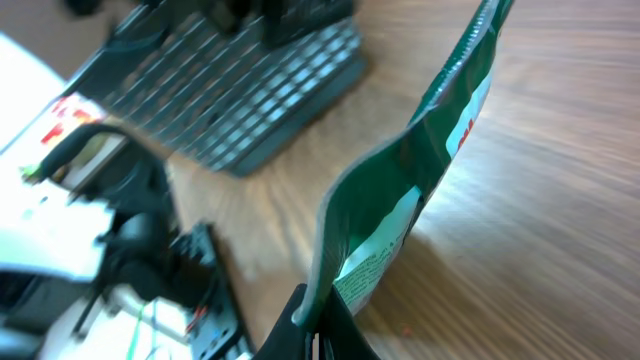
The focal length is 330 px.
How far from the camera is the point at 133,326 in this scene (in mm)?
1940

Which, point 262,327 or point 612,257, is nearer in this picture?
point 612,257

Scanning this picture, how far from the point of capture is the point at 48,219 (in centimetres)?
30.4

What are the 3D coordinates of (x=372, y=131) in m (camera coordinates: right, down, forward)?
(0.078, -0.067, 0.456)

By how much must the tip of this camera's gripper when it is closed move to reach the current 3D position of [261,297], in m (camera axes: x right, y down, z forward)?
(-0.068, 0.111, 0.302)

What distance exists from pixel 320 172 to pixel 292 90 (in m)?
0.147

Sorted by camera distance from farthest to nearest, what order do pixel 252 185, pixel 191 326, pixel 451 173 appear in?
pixel 252 185
pixel 191 326
pixel 451 173

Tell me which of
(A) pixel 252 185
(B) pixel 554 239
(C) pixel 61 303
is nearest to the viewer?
(B) pixel 554 239

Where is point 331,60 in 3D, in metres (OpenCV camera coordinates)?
(0.023, -0.189, 0.516)

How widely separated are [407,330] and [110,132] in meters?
1.844

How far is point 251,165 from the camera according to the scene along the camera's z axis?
572 millimetres

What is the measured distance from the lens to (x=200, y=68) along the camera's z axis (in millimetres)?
443

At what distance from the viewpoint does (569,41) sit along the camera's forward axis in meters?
0.354

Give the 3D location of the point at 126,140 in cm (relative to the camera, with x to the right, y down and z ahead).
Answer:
(-103.6, -20.9, 175.3)

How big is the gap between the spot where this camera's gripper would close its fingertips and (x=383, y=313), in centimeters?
23.3

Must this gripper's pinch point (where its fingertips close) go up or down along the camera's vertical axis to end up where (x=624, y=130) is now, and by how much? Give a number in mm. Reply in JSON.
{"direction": "up", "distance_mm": 76}

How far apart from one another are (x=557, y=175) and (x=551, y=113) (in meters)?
0.074

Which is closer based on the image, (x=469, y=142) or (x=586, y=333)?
(x=586, y=333)

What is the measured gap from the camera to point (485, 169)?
0.325 m

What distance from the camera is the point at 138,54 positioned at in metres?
0.402

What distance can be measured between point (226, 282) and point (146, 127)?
0.817ft

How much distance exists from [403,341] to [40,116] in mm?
2457

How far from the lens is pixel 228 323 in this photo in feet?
1.198

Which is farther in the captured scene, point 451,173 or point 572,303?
point 451,173

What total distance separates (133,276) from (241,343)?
0.435ft

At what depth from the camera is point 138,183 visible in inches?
68.23

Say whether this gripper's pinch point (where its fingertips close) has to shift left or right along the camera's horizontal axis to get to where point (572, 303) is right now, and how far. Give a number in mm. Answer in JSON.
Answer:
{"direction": "right", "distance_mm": 181}
